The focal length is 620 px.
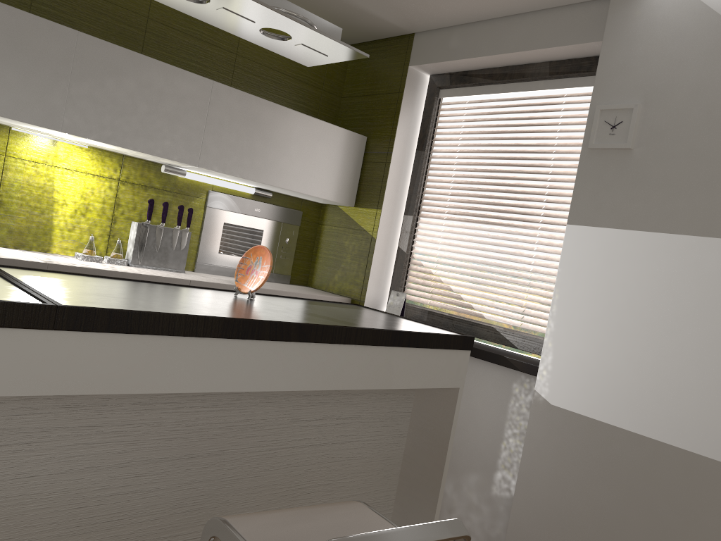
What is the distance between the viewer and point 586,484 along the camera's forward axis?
2467mm

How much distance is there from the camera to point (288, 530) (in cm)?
135

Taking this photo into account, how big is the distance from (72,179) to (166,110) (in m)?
0.58

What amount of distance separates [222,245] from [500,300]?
1.59m

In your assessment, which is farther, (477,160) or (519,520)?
(477,160)

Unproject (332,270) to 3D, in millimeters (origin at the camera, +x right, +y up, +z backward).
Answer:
(-174, -2, -3902)

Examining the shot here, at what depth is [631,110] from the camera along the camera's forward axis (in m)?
2.50

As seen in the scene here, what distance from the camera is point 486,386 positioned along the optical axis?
9.81 ft

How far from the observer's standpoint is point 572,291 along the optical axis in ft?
8.56

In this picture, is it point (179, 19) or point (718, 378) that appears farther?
point (179, 19)

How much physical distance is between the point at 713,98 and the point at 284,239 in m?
2.42

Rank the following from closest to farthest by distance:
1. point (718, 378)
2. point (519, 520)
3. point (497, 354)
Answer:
point (718, 378) → point (519, 520) → point (497, 354)

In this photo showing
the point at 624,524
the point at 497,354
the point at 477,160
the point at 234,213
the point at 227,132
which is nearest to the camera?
the point at 624,524

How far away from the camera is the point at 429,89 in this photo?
3702 mm

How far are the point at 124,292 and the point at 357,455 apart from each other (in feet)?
3.43

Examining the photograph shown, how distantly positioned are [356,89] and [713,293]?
247 centimetres

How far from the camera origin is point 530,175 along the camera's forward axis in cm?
1205

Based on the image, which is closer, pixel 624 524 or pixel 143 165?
pixel 624 524

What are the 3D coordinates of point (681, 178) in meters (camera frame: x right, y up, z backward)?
(1.20, 0.34, -2.34)

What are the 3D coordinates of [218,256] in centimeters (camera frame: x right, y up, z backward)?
(-82, 8, -359)

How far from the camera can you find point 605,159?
2571mm

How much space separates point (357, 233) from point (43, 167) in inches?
67.6

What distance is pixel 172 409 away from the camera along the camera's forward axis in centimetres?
176
